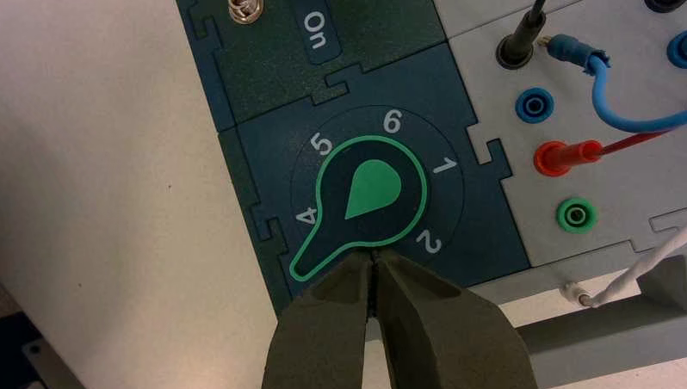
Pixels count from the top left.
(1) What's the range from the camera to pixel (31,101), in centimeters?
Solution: The z-distance from the camera to pixel (31,101) is 29.6 cm.
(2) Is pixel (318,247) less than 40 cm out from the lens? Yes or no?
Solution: Yes
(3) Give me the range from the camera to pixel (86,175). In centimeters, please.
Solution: The estimated depth of pixel (86,175) from the camera is 28.7 cm.
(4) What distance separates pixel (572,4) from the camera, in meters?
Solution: Pixel (572,4) appears at a camera distance of 0.140 m.
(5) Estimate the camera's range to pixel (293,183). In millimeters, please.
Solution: Pixel (293,183) is at a depth of 161 mm.
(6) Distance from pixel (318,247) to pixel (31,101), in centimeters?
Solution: Straight-line distance, pixel (31,101) to pixel (318,247): 29.7 cm.
